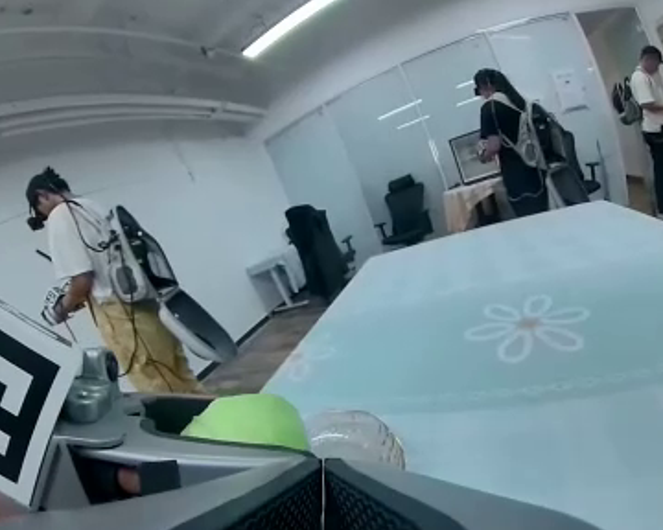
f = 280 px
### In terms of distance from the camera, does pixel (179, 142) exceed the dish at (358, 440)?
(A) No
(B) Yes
(B) Yes

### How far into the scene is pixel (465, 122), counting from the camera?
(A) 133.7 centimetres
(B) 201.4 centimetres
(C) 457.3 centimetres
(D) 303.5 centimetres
(D) 303.5 centimetres

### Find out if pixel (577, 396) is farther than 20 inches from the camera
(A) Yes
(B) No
(B) No

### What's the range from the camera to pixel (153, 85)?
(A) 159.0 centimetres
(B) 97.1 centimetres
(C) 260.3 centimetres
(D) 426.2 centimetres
(C) 260.3 centimetres

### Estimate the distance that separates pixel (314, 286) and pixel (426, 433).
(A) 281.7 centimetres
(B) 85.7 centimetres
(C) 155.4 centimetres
(A) 281.7 centimetres

